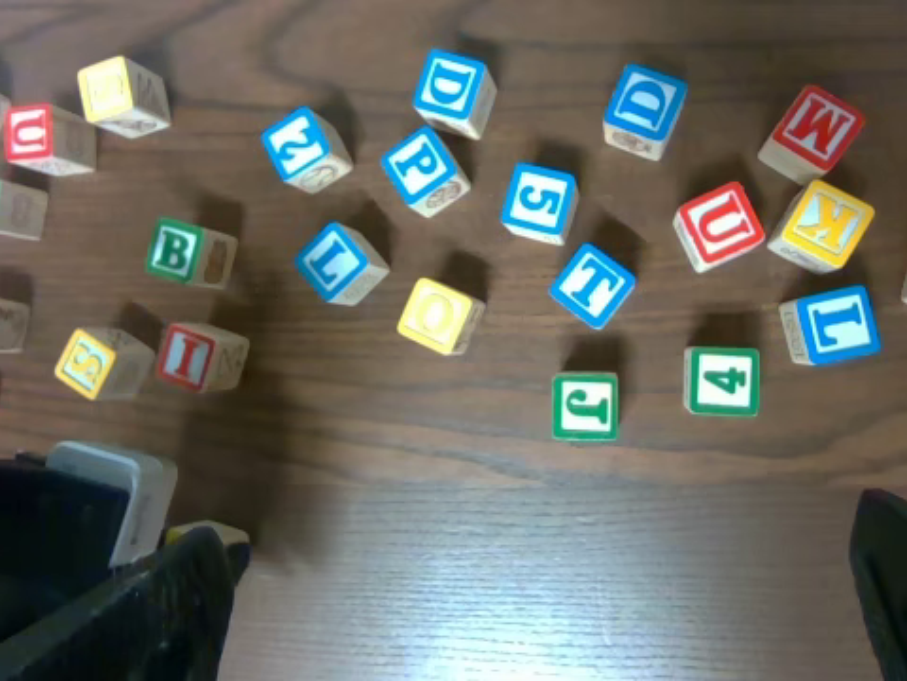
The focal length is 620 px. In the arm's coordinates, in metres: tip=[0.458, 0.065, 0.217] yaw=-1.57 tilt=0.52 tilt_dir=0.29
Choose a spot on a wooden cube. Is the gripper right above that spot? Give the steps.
Wooden cube: pixel (102, 367)
Going straight down, the gripper lands at: (588, 440)
Gap right in the picture: about -0.260 m
Gap up in the picture: about 0.034 m
Picture right, in the arm's axes = (cos(yaw), sin(yaw)) = (cos(-1.57), sin(-1.57)) = (0.001, -1.000)
Picture up, in the arm's axes = (-sin(yaw), cos(yaw)) = (1.000, 0.001)
Move = gap right * picture right + gap up * picture up = -0.260 * (0.001, -1.000) + 0.034 * (1.000, 0.001) = (0.034, 0.260) m
Goal = tip + move = (0.458, 0.065) + (0.034, 0.260) = (0.492, 0.325) m
Distance to move = sqrt(0.034^2 + 0.260^2) = 0.262 m
Lined up (within 0.02 m)? 0.262 >= 0.02, so no
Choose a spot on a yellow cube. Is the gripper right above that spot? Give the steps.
Yellow cube: pixel (824, 224)
Going straight down, the gripper lands at: (588, 440)
Gap right in the picture: about 0.106 m
Gap up in the picture: about 0.098 m
Picture right, in the arm's axes = (cos(yaw), sin(yaw)) = (cos(-1.57), sin(-1.57)) = (0.001, -1.000)
Picture up, in the arm's axes = (-sin(yaw), cos(yaw)) = (1.000, 0.001)
Move = gap right * picture right + gap up * picture up = 0.106 * (0.001, -1.000) + 0.098 * (1.000, 0.001) = (0.098, -0.106) m
Goal = tip + move = (0.458, 0.065) + (0.098, -0.106) = (0.556, -0.041) m
Distance to move = sqrt(0.098^2 + (-0.106)^2) = 0.144 m
Lined up (within 0.02 m)? 0.144 >= 0.02, so no
